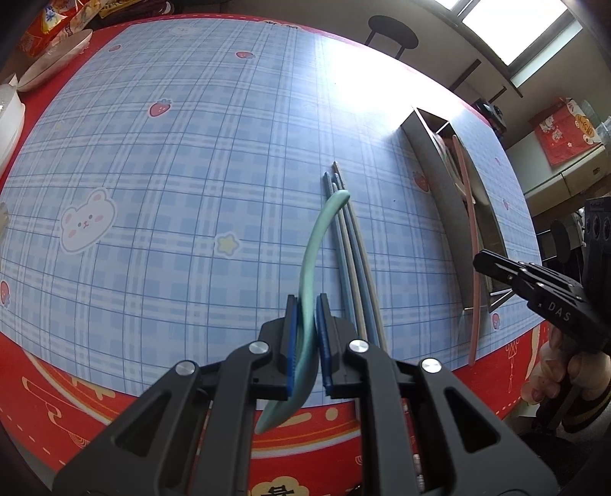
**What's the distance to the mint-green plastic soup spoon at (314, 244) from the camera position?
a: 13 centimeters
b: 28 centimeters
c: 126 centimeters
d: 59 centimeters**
a

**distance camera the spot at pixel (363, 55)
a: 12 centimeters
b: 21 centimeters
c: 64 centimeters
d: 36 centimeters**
d

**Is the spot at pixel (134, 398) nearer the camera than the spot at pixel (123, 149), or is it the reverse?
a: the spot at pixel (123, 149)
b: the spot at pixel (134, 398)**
b

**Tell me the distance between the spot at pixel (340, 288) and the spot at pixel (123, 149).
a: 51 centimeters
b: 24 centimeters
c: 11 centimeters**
b

